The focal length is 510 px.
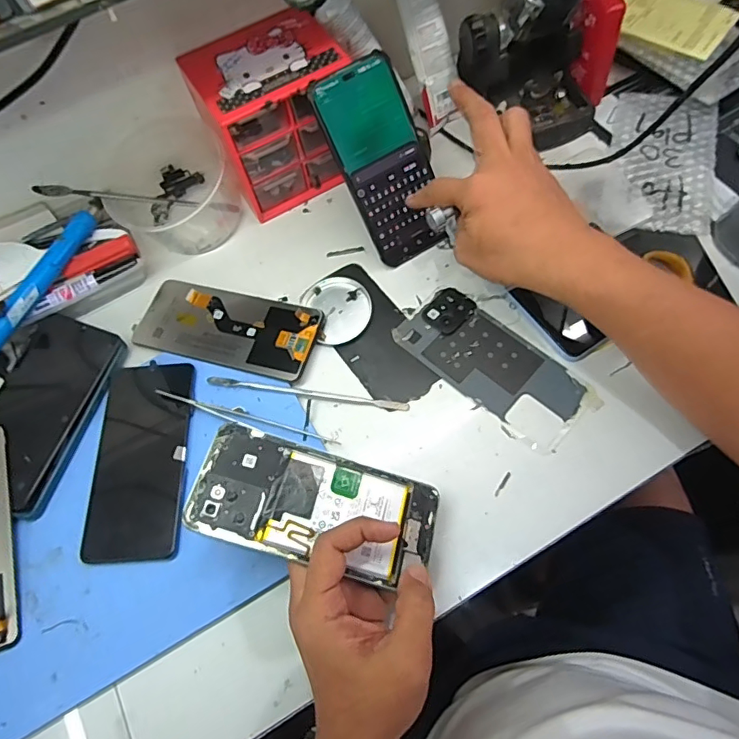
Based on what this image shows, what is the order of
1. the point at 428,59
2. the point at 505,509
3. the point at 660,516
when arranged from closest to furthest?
the point at 505,509
the point at 428,59
the point at 660,516

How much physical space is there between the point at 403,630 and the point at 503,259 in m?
0.250

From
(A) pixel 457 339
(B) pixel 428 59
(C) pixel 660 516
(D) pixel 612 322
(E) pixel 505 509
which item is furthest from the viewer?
(C) pixel 660 516

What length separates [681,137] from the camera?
49.3 cm

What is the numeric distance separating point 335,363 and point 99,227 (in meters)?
0.268

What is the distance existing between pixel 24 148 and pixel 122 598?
15.01 inches

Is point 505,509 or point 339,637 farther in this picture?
point 505,509

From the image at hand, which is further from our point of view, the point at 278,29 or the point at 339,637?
the point at 278,29

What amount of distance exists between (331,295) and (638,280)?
0.809 ft

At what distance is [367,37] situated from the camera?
472mm

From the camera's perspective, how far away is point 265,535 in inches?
12.73

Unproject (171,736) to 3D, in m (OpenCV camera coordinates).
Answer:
(-0.129, 0.240, 0.332)

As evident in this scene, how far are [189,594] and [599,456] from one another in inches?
12.58

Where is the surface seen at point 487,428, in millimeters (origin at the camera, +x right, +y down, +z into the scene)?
(94, 47, 404)

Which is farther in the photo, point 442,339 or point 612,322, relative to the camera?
point 442,339

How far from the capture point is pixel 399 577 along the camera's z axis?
0.331 meters

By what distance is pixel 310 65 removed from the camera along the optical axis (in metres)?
0.425

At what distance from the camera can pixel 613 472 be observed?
15.14 inches

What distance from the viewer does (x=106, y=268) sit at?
18.09 inches

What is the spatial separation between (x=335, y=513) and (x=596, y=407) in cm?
22.3

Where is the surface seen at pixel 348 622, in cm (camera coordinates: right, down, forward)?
(-1.2, 14.5, 29.1)

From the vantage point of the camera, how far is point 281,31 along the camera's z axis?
1.461 feet

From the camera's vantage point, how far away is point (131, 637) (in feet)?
1.156
